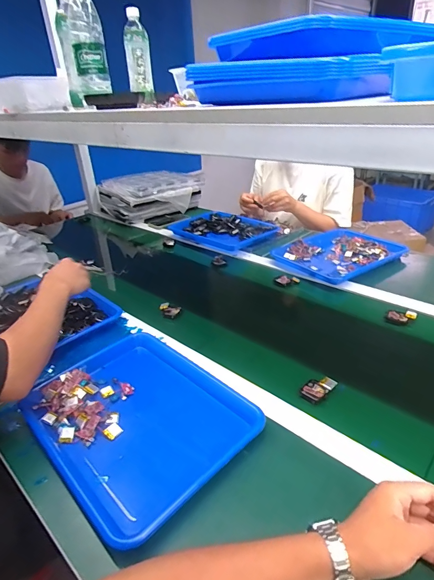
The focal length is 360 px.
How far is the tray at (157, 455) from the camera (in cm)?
56.4
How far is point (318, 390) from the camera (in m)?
0.581
